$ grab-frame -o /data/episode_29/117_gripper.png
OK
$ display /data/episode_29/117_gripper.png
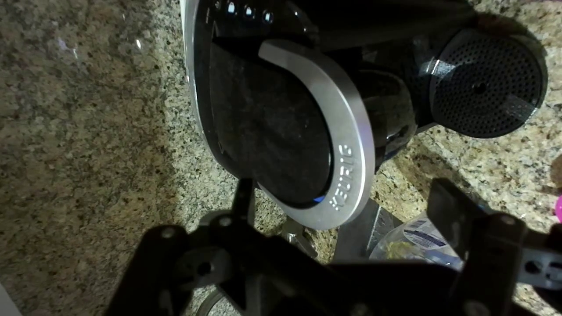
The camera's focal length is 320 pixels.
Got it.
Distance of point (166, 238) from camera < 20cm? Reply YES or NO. YES
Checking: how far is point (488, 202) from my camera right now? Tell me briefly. The camera is 43.5cm from point (488, 202).
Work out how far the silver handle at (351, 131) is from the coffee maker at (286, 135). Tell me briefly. roughly 5.5cm
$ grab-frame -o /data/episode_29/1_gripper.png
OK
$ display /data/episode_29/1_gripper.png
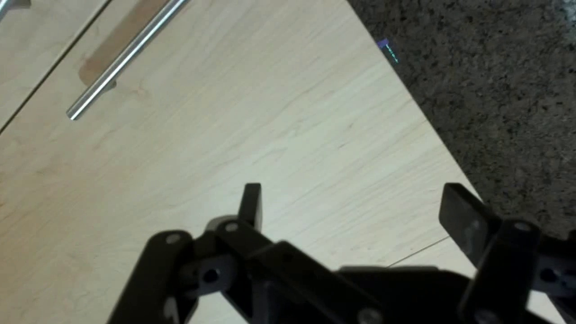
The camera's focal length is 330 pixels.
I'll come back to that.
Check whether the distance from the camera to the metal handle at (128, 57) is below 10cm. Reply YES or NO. NO
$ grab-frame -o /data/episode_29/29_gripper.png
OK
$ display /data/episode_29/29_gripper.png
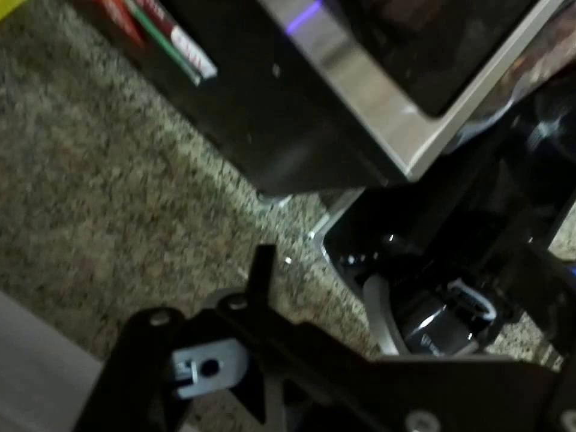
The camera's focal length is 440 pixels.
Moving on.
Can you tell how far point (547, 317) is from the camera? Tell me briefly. The depth is 13.4cm.
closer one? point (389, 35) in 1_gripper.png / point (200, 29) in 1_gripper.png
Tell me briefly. Point (200, 29) in 1_gripper.png is closest.
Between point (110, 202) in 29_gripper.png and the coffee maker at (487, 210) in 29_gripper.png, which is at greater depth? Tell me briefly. Point (110, 202) in 29_gripper.png is more distant.
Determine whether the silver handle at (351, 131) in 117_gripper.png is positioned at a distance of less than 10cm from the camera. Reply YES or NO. NO
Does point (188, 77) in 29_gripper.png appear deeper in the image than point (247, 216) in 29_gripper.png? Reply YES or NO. NO
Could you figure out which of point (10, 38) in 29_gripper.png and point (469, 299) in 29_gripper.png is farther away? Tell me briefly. Point (10, 38) in 29_gripper.png is deeper.
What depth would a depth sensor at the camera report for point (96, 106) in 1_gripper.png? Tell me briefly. Somewhere near 33.5cm.
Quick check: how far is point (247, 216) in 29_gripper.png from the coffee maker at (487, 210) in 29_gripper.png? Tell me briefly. About 34.1cm.
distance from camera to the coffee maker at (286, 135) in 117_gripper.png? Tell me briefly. Close to 22.3cm.
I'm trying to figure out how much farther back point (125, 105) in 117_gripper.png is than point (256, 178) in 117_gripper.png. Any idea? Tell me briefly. Around 17.8cm deeper.
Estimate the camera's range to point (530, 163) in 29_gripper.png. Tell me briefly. About 49.9cm.
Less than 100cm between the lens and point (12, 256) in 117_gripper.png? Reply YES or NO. YES
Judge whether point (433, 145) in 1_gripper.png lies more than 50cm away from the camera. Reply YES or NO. NO
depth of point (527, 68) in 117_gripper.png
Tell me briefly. 33.0cm.
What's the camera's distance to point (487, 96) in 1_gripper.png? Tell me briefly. 58.7cm or so.
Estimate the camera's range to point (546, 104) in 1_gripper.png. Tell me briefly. I'd estimate 59.1cm.
